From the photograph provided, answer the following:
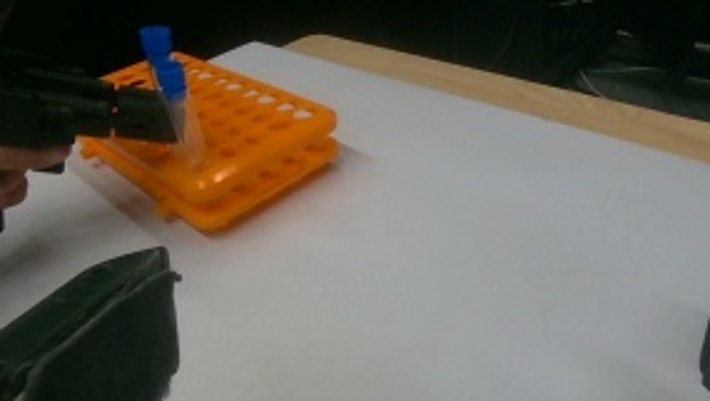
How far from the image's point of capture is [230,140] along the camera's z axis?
381 mm

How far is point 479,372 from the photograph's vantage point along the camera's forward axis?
0.834 ft

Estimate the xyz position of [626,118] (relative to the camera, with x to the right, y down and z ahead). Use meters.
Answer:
(0.237, -0.072, 0.465)

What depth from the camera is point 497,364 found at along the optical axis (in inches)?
10.09

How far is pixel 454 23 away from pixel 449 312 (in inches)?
57.00

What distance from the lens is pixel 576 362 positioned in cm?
25.1

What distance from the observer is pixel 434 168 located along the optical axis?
0.41m

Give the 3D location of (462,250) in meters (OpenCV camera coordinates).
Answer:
(0.066, 0.031, 0.327)

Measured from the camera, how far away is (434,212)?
0.36 meters

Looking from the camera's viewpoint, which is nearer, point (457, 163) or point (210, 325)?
point (210, 325)

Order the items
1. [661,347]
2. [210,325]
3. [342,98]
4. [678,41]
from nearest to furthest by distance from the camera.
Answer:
[661,347] < [210,325] < [342,98] < [678,41]

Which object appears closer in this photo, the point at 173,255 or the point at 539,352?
the point at 539,352

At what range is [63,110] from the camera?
0.30 m

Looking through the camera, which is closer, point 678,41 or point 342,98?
point 342,98

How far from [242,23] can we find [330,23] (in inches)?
14.09

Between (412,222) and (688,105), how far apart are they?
1.67 meters

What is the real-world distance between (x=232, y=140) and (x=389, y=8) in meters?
1.41

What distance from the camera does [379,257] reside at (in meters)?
0.33

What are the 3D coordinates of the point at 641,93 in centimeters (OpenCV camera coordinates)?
(93.8, -35.0, 174.7)

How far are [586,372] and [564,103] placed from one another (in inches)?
12.64

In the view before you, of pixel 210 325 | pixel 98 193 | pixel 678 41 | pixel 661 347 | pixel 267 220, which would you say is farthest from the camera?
pixel 678 41

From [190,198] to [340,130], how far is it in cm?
16.7

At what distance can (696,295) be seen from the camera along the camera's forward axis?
0.27 metres
